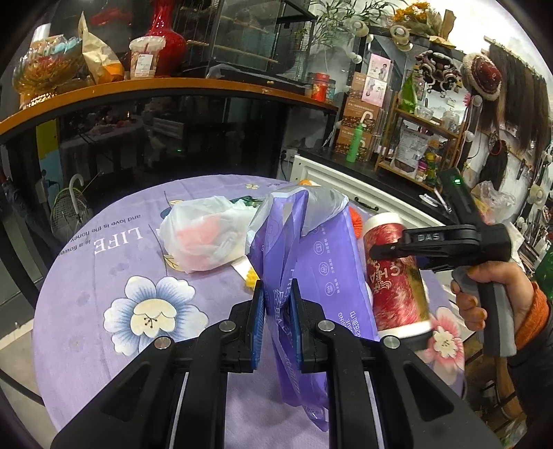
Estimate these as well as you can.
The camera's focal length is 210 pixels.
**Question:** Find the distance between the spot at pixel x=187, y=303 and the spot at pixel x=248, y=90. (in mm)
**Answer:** 629

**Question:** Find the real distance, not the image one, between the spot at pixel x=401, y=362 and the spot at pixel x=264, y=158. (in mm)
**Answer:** 1549

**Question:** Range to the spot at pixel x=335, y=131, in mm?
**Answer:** 1068

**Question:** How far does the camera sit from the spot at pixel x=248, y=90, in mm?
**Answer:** 563

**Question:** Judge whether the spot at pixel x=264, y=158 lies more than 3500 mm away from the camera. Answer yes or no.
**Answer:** No

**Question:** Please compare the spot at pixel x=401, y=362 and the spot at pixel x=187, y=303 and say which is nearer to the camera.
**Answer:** spot at pixel x=401, y=362

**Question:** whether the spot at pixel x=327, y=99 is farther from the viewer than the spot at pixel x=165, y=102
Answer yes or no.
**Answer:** No

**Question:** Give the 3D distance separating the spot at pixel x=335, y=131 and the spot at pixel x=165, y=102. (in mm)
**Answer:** 1701

